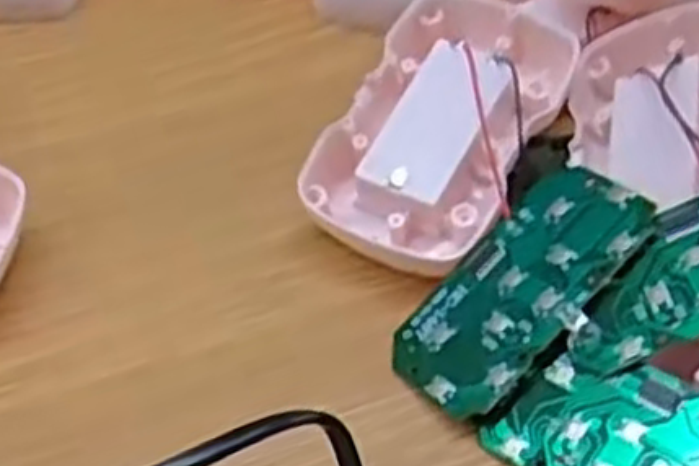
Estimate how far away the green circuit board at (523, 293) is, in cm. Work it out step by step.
Opposite edges: (613, 181), (426, 393)
Actual size ~ 7.3 cm
Apparent size = sqrt((613 - 426)**2 + (393 - 181)**2) = 283 px
Focal length ~ 1120 px
Distance from the camera = focal length * actual size / apparent size = 1120 * 7.3 / 283 = 28.9 cm
